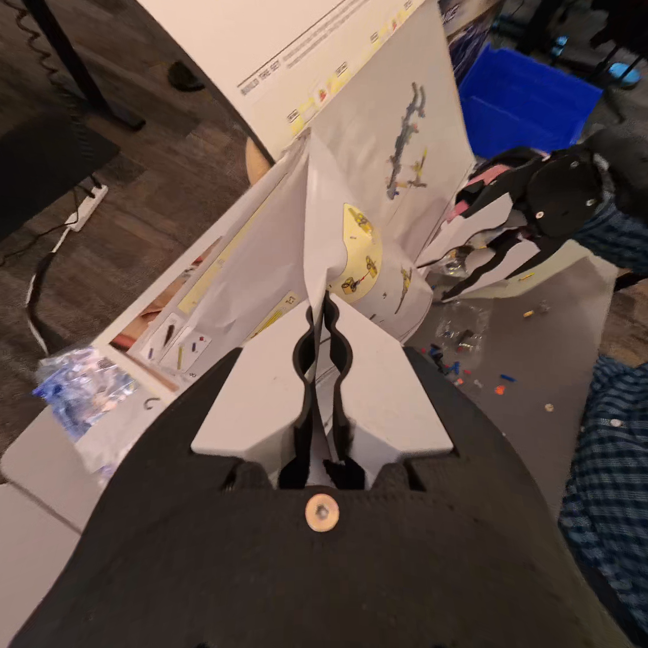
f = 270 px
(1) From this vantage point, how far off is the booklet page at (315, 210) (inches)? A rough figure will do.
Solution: 5 inches.
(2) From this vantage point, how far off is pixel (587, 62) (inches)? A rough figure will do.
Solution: 78 inches.
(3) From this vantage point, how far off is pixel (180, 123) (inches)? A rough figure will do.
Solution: 59 inches.
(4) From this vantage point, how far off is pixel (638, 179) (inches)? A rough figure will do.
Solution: 7 inches.
